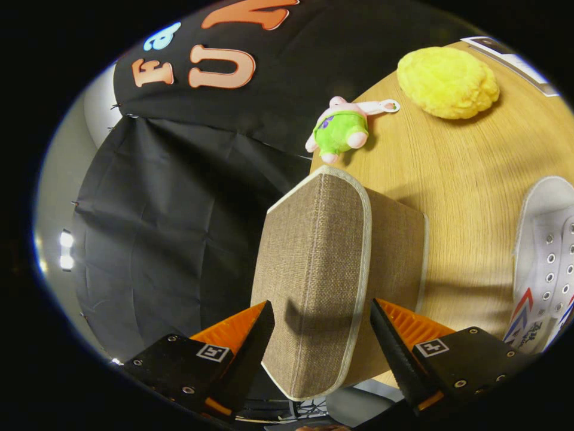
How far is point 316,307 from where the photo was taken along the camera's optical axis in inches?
4.81

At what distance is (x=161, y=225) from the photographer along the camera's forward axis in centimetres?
82.9

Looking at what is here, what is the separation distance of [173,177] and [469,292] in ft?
3.750

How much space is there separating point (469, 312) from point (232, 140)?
117.3 cm

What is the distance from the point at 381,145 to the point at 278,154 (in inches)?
30.63

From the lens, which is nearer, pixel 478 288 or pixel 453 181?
pixel 478 288

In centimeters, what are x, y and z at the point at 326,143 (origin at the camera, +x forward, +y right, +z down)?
(41.2, 8.4, -18.9)

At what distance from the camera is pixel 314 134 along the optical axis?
0.432 metres

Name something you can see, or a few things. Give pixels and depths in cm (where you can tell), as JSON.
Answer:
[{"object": "small plush toy", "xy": [341, 129], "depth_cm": 37.0}, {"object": "worktop", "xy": [470, 173], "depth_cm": 16.2}, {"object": "storage box", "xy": [321, 263]}]

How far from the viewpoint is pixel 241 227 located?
0.919 m

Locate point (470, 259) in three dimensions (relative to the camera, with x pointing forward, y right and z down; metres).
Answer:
(0.144, 0.206, 0.057)

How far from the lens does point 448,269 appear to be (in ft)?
0.565

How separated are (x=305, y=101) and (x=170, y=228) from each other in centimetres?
88.8

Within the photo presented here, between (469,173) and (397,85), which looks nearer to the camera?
(469,173)

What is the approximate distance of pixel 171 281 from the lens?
78.2cm

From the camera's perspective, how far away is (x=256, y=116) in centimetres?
85.0

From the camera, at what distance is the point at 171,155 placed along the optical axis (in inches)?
35.16

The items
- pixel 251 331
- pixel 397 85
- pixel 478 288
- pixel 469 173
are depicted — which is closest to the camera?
pixel 251 331
